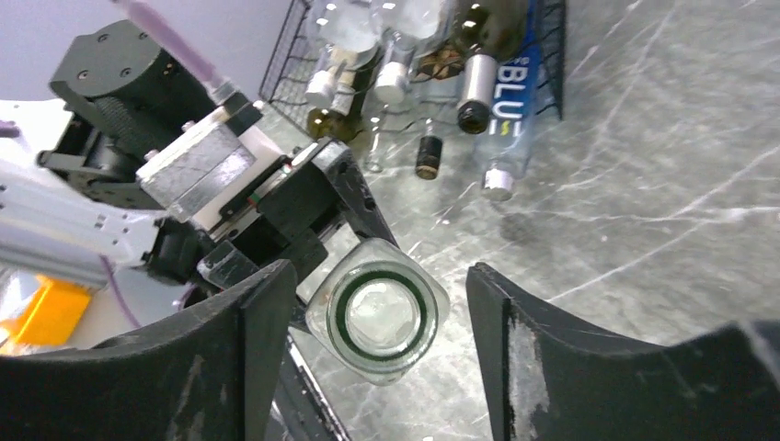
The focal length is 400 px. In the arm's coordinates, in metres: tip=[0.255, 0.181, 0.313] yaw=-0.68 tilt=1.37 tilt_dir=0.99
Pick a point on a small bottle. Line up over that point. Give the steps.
Small bottle: at (359, 314)
Spot straight below the gripper: (421, 294)
Error right in the picture ≈ -0.024 m
Error up in the picture ≈ -0.009 m
Picture right, in the arm's axes = (cos(yaw), sin(yaw)) = (cos(-0.68), sin(-0.68)) = (0.778, -0.629)
Picture up, in the arm's axes = (-sin(yaw), cos(yaw)) = (0.629, 0.778)
Move = error right × picture right + error up × picture up = -0.024 × (0.778, -0.629) + (-0.009) × (0.629, 0.778) = (-0.024, 0.008) m
Goal = tip + move = (0.255, 0.181) + (-0.024, 0.008) = (0.231, 0.189) m
Distance to move = √((-0.024)² + 0.008²) = 0.025 m
Lined up to begin with (within 0.02 m)? 0.025 ≥ 0.02, so no
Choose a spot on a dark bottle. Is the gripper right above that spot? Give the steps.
Dark bottle: at (491, 20)
Spot straight below the gripper: (421, 294)
Error right in the picture ≈ 0.040 m
Error up in the picture ≈ 0.280 m
Picture right, in the arm's axes = (cos(yaw), sin(yaw)) = (cos(-0.68), sin(-0.68)) = (0.778, -0.629)
Picture up, in the arm's axes = (-sin(yaw), cos(yaw)) = (0.629, 0.778)
Move = error right × picture right + error up × picture up = 0.040 × (0.778, -0.629) + 0.280 × (0.629, 0.778) = (0.207, 0.193) m
Goal = tip + move = (0.255, 0.181) + (0.207, 0.193) = (0.462, 0.374) m
Distance to move = √(0.207² + 0.193²) = 0.283 m
Lined up (within 0.02 m)? 0.283 ≥ 0.02, so no
